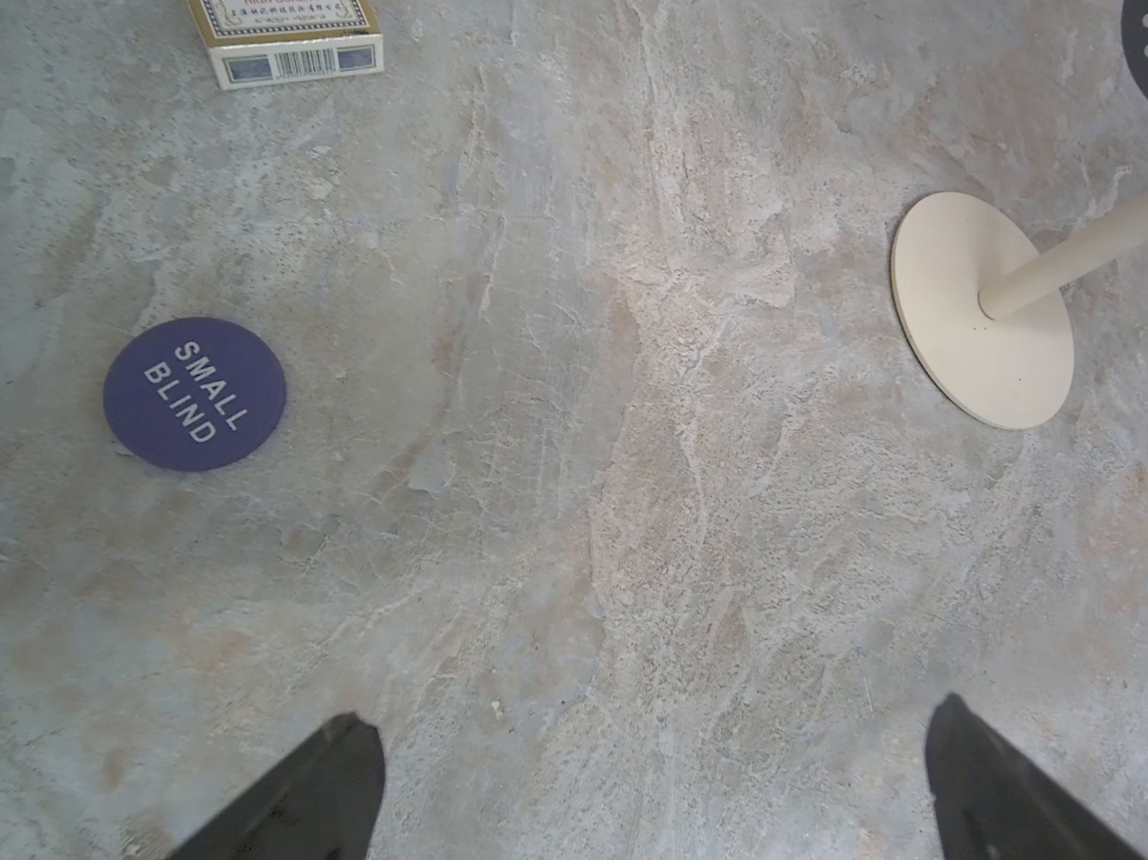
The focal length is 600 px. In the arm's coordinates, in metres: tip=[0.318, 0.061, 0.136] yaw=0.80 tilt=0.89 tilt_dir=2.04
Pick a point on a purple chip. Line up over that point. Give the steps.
Purple chip: pixel (194, 394)
Spot straight below the gripper: (523, 679)
Offset right in the picture ≈ -0.110 m
Offset up in the picture ≈ 0.080 m
Picture right, in the arm's axes = (cos(yaw), sin(yaw)) = (cos(0.80), sin(0.80)) = (0.697, 0.717)
Picture up, in the arm's axes = (-sin(yaw), cos(yaw)) = (-0.717, 0.697)
Move = offset right * picture right + offset up * picture up = -0.110 * (0.697, 0.717) + 0.080 * (-0.717, 0.697) = (-0.134, -0.023) m
Goal = tip + move = (0.318, 0.061) + (-0.134, -0.023) = (0.184, 0.038) m
Length of the move = sqrt((-0.134)^2 + (-0.023)^2) = 0.136 m
Already lined up (within 0.02 m)? 0.136 >= 0.02, so no
